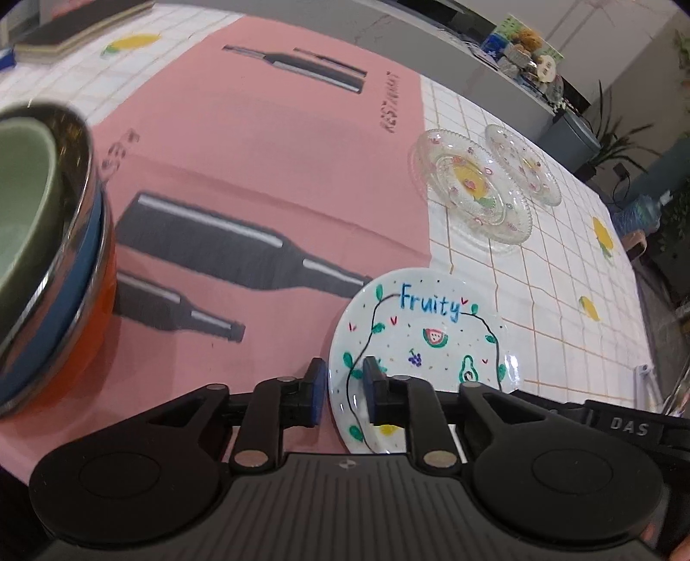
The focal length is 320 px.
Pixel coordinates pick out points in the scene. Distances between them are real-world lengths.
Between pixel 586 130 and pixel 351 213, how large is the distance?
1.535 metres

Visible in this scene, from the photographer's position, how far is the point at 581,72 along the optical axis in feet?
3.509

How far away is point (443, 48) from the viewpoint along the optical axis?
1.055 metres

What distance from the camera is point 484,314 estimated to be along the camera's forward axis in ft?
0.709

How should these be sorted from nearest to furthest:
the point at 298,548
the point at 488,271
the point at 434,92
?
the point at 298,548 → the point at 488,271 → the point at 434,92

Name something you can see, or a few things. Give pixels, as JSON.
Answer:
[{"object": "dark book", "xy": [82, 23]}]

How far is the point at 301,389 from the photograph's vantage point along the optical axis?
0.107 m

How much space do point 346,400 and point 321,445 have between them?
2.7 centimetres

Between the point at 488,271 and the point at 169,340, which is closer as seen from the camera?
the point at 169,340

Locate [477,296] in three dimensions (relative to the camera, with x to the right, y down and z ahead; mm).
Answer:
(95, 5, 219)

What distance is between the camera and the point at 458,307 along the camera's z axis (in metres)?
0.211

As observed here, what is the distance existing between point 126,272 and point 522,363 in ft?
0.927

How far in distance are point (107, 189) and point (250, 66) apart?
0.211 metres

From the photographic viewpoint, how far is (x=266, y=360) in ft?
0.525

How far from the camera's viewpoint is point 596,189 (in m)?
1.681

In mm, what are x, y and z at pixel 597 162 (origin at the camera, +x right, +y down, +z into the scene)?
(1449, -725, 1315)

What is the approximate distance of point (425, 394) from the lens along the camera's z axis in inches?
3.67

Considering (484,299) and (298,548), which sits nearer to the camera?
(298,548)
